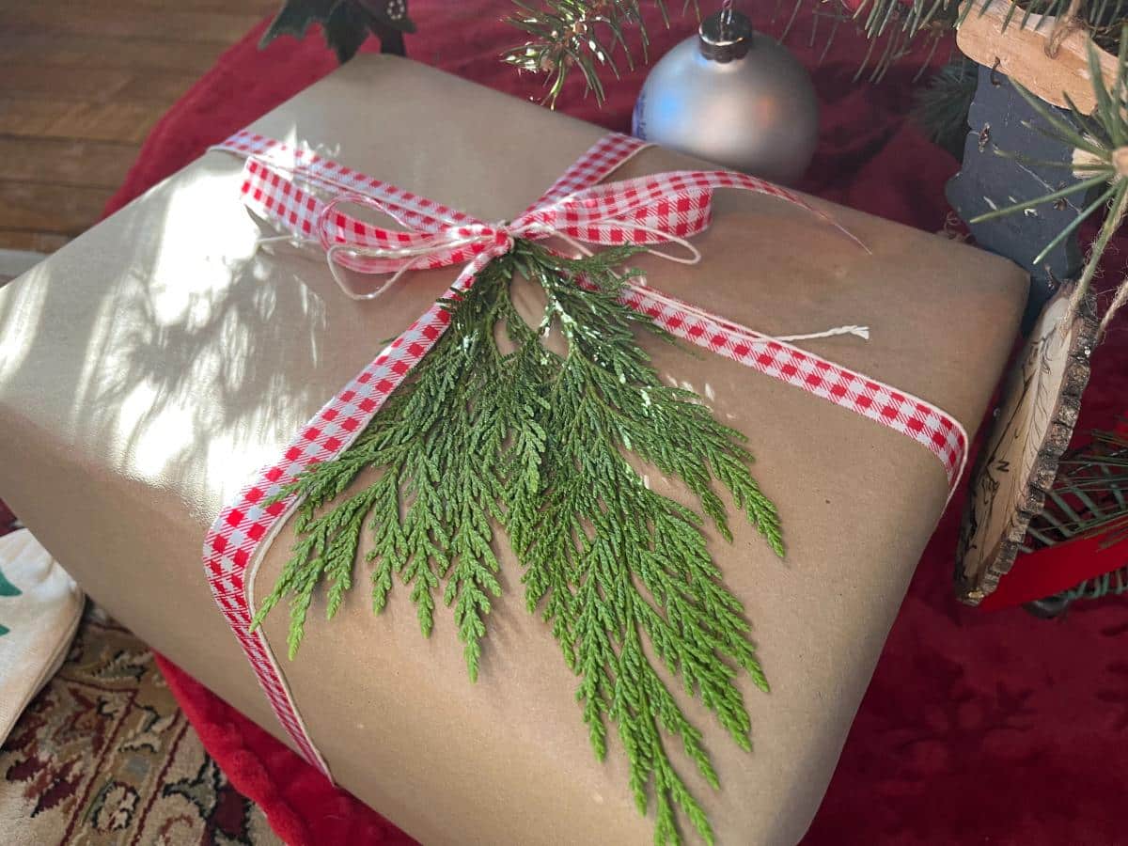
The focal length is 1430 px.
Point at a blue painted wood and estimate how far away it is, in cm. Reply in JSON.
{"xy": [1016, 187], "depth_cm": 51.6}
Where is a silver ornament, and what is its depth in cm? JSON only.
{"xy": [732, 101], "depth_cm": 57.1}
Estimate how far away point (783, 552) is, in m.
0.438
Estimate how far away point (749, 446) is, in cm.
46.0
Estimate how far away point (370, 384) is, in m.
0.470
